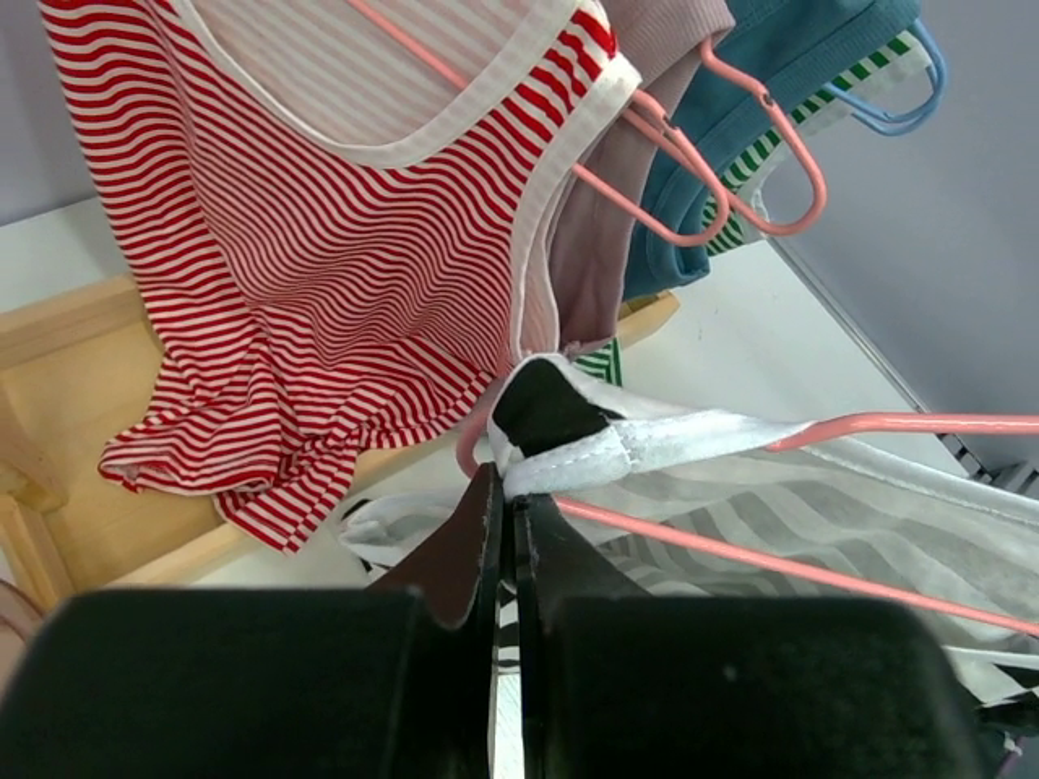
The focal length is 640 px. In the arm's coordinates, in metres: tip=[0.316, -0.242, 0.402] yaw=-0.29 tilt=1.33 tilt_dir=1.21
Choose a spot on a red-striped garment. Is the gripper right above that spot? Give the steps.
Red-striped garment: pixel (322, 276)
Where the gripper would land: (513, 477)
Error right in the picture ≈ -0.075 m
Error up in the picture ≈ 0.201 m
Picture right, in the arm's axes = (cos(yaw), sin(yaw)) = (cos(-0.29), sin(-0.29)) = (0.958, -0.286)
Picture up, in the arm's axes = (-sin(yaw), cos(yaw)) = (0.286, 0.958)
Move = error right · picture right + error up · picture up = -0.075 · (0.958, -0.286) + 0.201 · (0.286, 0.958) = (-0.014, 0.214) m
Target = tip + move = (0.316, -0.242) + (-0.014, 0.214) = (0.302, -0.028) m
Distance to move = √((-0.014)² + 0.214²) = 0.214 m
Lined up (within 0.02 m)? 0.214 ≥ 0.02, so no
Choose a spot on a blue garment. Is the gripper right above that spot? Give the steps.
Blue garment: pixel (791, 44)
Where the gripper would land: (513, 477)
Error right in the picture ≈ 0.128 m
Error up in the picture ≈ 0.218 m
Picture right, in the arm's axes = (cos(yaw), sin(yaw)) = (cos(-0.29), sin(-0.29)) = (0.958, -0.286)
Picture up, in the arm's axes = (-sin(yaw), cos(yaw)) = (0.286, 0.958)
Move = error right · picture right + error up · picture up = 0.128 · (0.958, -0.286) + 0.218 · (0.286, 0.958) = (0.185, 0.172) m
Target = tip + move = (0.316, -0.242) + (0.185, 0.172) = (0.501, -0.070) m
Distance to move = √(0.185² + 0.172²) = 0.253 m
Lined up (within 0.02 m)? 0.253 ≥ 0.02, so no
